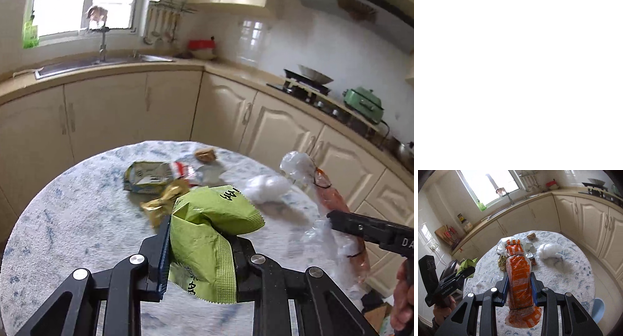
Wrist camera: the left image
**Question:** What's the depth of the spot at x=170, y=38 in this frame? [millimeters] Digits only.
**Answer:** 1397

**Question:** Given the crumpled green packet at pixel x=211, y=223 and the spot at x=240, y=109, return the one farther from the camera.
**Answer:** spot at x=240, y=109

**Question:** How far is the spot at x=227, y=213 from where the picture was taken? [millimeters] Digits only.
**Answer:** 95

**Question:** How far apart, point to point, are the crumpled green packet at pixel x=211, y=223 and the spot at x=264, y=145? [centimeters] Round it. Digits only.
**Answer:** 106

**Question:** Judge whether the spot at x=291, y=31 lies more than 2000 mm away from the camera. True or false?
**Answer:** false

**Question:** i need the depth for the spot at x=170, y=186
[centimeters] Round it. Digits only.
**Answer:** 26

